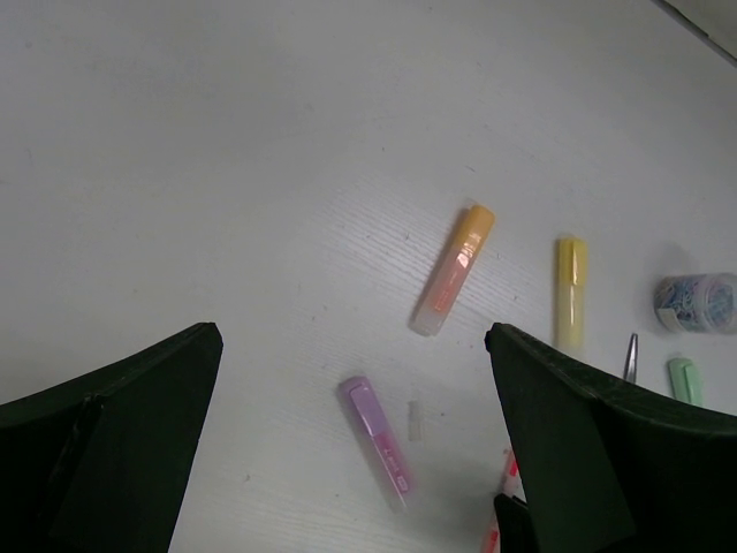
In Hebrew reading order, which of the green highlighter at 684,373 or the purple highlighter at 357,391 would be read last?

the purple highlighter

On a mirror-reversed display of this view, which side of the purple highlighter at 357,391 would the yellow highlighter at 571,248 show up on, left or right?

left

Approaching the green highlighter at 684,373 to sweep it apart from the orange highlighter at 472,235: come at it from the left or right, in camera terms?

left

